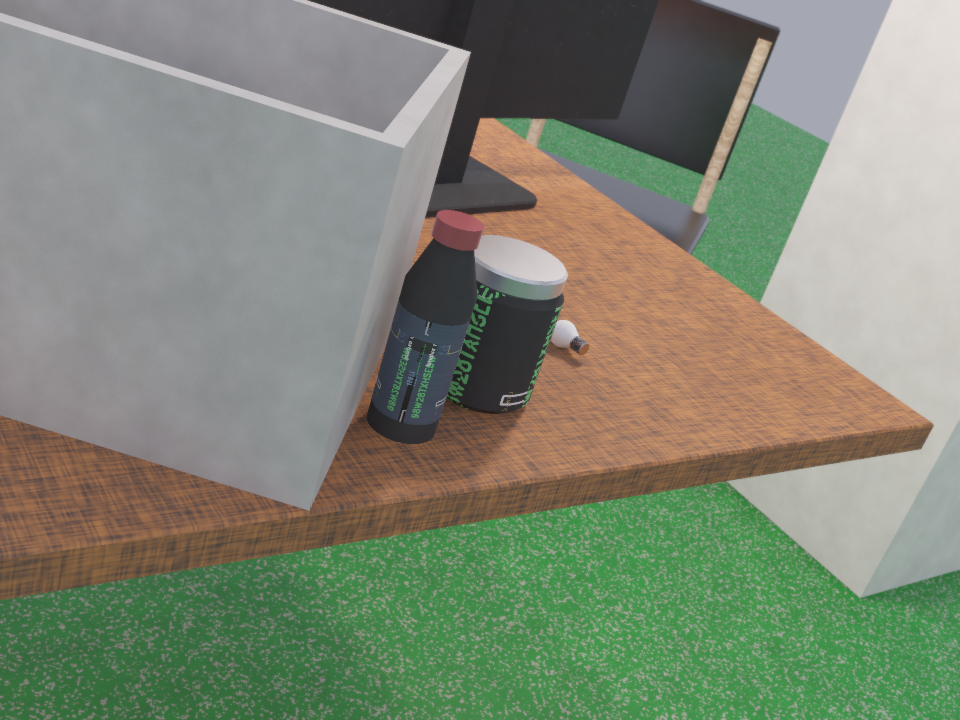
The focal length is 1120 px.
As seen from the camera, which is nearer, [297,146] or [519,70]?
[297,146]

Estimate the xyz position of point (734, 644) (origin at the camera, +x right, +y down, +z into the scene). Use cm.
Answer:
(41.8, 46.7, 183.6)

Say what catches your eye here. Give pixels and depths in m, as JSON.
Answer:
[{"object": "bottle", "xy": [427, 332], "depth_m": 0.691}]

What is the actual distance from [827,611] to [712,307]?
1.09 meters

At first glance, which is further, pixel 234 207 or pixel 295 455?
pixel 295 455

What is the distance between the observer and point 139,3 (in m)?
0.77

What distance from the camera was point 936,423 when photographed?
1919mm

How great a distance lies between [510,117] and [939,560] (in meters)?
1.43

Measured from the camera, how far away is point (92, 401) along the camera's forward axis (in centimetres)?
62.3

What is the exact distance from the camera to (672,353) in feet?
3.21

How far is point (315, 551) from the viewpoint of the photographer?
1.74 m

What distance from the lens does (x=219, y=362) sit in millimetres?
603

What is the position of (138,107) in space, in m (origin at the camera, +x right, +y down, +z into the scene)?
(-0.167, -0.123, 0.547)

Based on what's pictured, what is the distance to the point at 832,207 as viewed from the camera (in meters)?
2.07

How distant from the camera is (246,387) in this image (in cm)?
60.7

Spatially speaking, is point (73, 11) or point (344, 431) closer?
point (344, 431)

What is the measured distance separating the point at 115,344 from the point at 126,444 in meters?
0.06

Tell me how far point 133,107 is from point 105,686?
41.23 inches
